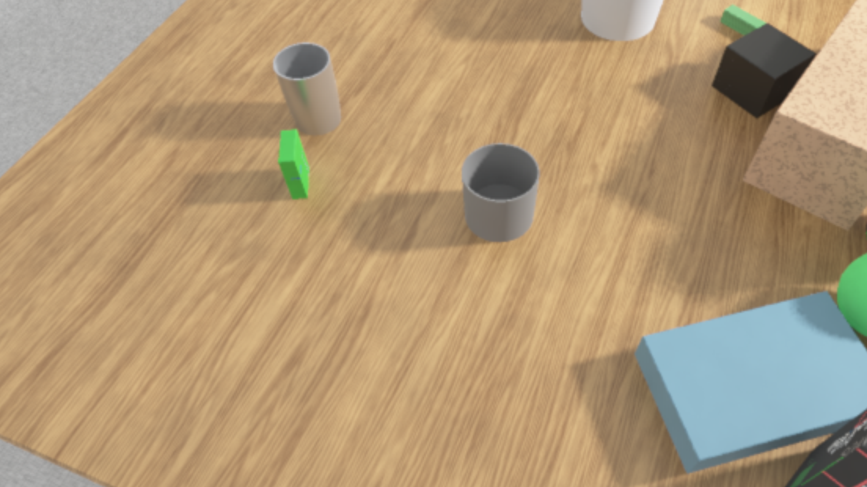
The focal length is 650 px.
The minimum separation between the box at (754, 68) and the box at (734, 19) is 35 millimeters.
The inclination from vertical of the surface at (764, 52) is 90 degrees.
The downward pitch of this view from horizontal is 54 degrees.
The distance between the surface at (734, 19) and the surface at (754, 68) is 132 millimeters.
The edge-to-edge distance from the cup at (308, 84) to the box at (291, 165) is 41 millimeters.
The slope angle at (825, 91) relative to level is 0 degrees.
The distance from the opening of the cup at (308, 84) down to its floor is 66 millimeters.
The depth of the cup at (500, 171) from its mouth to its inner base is 50 millimeters.
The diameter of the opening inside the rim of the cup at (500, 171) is 62 millimeters.
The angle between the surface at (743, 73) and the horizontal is 90 degrees.
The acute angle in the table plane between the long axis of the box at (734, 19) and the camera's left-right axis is 51 degrees.
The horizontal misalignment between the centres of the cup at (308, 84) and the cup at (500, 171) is 219 millimeters.
